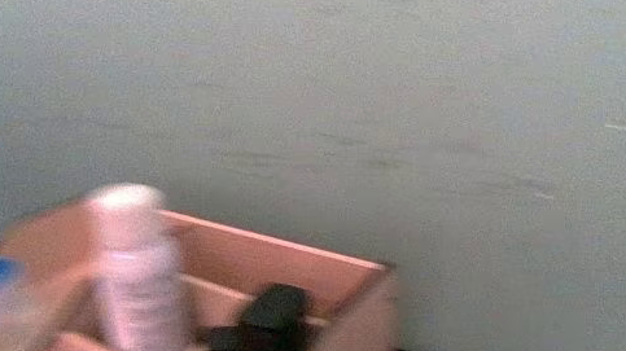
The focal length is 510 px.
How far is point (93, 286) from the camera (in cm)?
32.0
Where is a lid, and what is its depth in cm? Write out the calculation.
Location: (123, 209)
Endpoints: (95, 216), (160, 216)
Apparent size = 160 − 95 = 65 px
True size ≈ 3.3 cm
Distance from the camera = focal length × true size ÷ apparent size = 510 × 3.3 ÷ 65 = 25.9 cm
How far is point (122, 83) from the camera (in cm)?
47.4
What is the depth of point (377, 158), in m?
0.396
